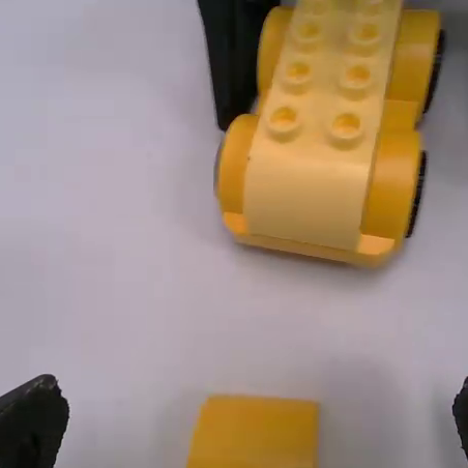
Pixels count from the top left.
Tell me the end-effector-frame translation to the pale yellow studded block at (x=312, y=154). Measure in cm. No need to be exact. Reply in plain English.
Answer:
1cm to the right, 5cm up and 4cm forward.
